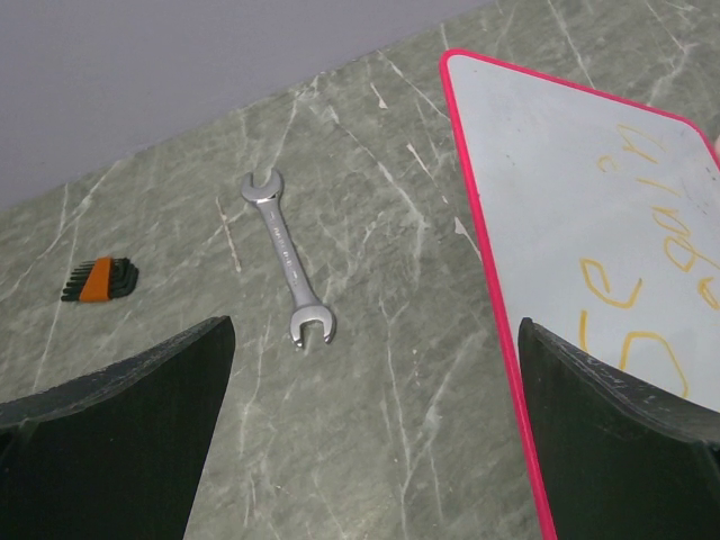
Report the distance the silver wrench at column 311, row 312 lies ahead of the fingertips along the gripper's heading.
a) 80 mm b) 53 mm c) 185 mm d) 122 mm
c
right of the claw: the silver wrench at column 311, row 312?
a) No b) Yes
a
